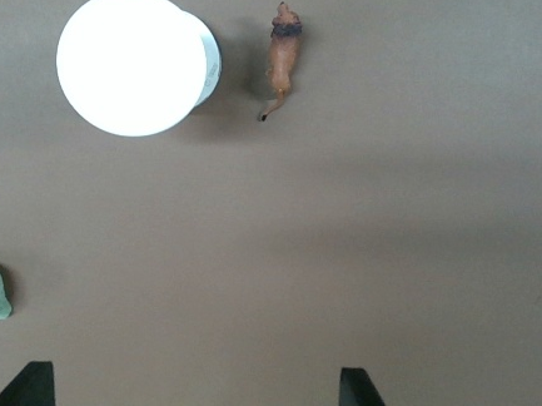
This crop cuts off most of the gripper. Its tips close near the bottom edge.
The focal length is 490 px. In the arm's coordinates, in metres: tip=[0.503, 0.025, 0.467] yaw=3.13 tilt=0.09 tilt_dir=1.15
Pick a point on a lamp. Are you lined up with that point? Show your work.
Lamp: pixel (139, 60)
Where the gripper would land: (233, 197)
Error right in the image ~ -0.063 m
Error up in the image ~ 0.141 m
Image right, in the arm's axes = (cos(yaw), sin(yaw)) = (cos(3.13), sin(3.13)) = (-1.000, 0.012)
Image up, in the arm's axes = (-sin(yaw), cos(yaw)) = (-0.012, -1.000)
Move = error right * image right + error up * image up = -0.063 * (-1.000, 0.012) + 0.141 * (-0.012, -1.000) = (0.061, -0.142) m
New position = tip + move = (0.503, 0.025) + (0.061, -0.142) = (0.564, -0.117) m
Distance to move = sqrt(0.061**2 + (-0.142)**2) = 0.155 m
Lined up (within 0.02 m)? 0.155 >= 0.02, so no
